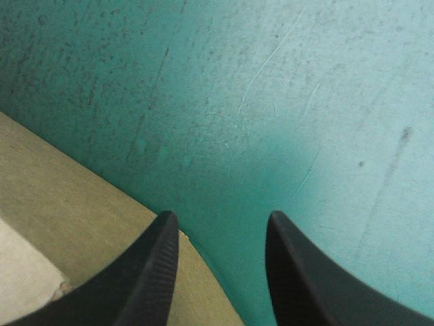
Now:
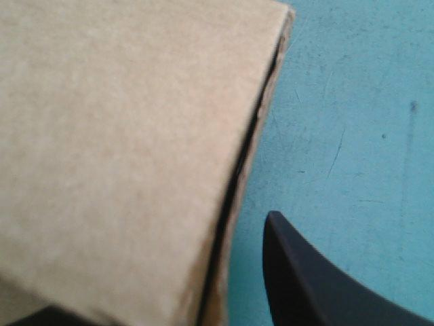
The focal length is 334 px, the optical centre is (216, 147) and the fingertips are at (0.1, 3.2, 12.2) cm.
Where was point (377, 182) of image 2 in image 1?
[342, 211]
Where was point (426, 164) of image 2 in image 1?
[403, 199]
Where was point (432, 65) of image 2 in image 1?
out of view
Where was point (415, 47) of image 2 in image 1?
[430, 58]
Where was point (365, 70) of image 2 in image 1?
[358, 84]
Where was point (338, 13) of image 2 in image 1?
[342, 7]
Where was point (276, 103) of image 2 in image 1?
[251, 115]
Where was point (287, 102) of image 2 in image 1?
[262, 115]
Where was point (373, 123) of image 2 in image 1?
[353, 147]
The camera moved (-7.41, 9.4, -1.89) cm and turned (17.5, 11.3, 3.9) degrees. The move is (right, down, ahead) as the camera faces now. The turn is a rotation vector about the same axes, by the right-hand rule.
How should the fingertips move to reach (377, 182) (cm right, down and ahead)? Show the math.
Match in image 1: (342, 211)
Lens distortion: small
With the camera's turn undone = (342, 211) rotated by (-17.5, -11.3, -3.9) degrees = (288, 313)
Shift in y = 313 - 182 = 131 px
Pixels from centre = 313 - 147 = 166 px
Depth = (focal length · move down - pixels from centre · move ahead) / shift = (334 · 9.4 - 166 · (-1.89)) / 131 = (3139.6 - (-313.74)) / 131 = 3453.34 / 131 = 26.4 cm
Right of the camera ≈ 12.5 cm
Down from the camera ≈ 2.7 cm
From the fingertips = (right, down, depth) - fingertips = (12.5, 2.7, 26.4) - (0.1, 3.2, 12.2) = (12.4, -0.5, 14.2) cm
Between the fingers? no
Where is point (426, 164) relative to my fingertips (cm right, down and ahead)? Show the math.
Match in image 1: (403, 199)
Lens distortion: small
With the camera's turn undone = (403, 199) rotated by (-17.5, -11.3, -3.9) degrees = (343, 291)
Shift in y = 291 - 164 = 127 px
Pixels from centre = 291 - 147 = 144 px
Depth = (focal length · move down - pixels from centre · move ahead) / shift = (334 · 9.4 - 144 · (-1.89)) / 127 = (3139.6 - (-272.16)) / 127 = 3411.76 / 127 = 26.9 cm
Right of the camera ≈ 16.7 cm
Down from the camera ≈ 1.4 cm
From the fingertips = (right, down, depth) - fingertips = (16.7, 1.4, 26.9) - (0.1, 3.2, 12.2) = (16.6, -1.8, 14.7) cm
Between the fingers? no
